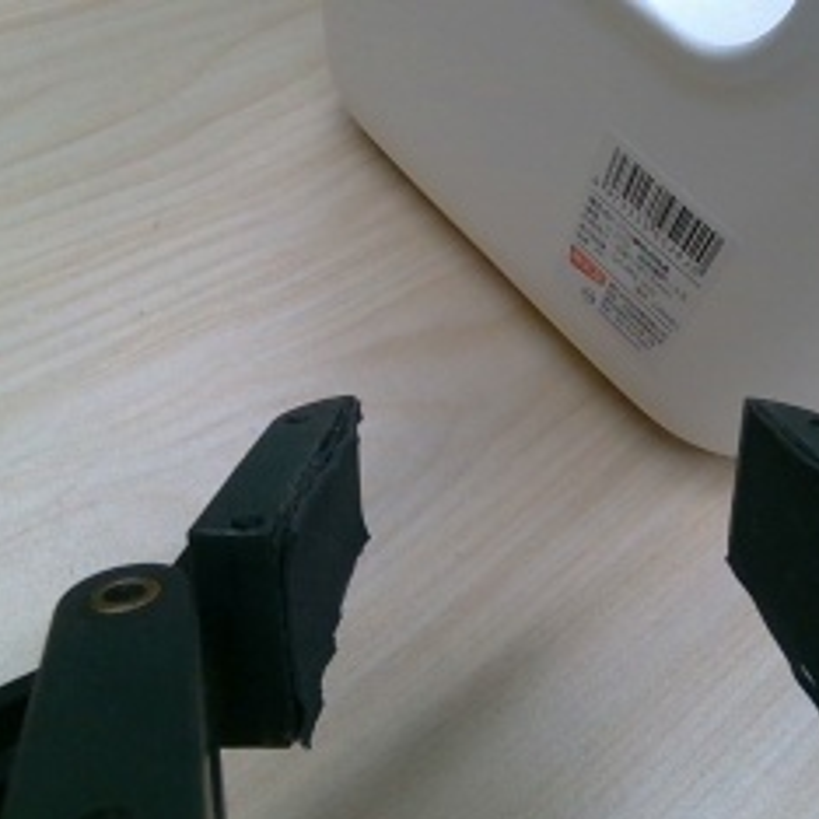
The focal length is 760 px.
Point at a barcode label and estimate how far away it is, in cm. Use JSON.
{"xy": [631, 183], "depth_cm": 12.8}
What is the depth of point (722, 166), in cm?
11.2
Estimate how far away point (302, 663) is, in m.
0.076
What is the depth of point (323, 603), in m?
0.083
